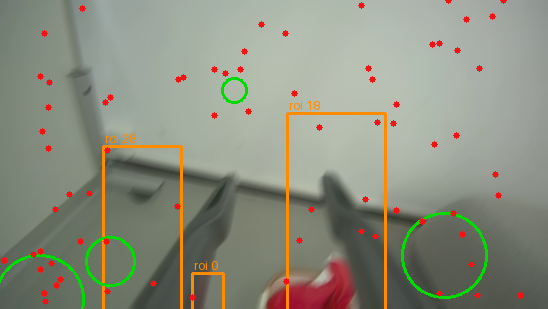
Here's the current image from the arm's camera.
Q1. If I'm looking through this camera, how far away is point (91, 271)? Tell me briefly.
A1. 495 millimetres or so.

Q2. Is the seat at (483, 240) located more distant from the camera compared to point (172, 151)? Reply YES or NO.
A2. NO

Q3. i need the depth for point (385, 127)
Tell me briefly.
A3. It's about 681 millimetres away.

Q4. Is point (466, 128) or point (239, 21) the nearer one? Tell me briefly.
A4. Pretty sure it's point (239, 21).

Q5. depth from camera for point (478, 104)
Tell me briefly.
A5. Roughly 625 millimetres from the viewpoint.

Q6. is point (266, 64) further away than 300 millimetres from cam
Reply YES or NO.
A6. YES

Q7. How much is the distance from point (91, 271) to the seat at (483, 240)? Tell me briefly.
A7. It comes to 943 millimetres.

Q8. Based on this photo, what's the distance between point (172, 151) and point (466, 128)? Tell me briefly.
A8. approx 1019 millimetres

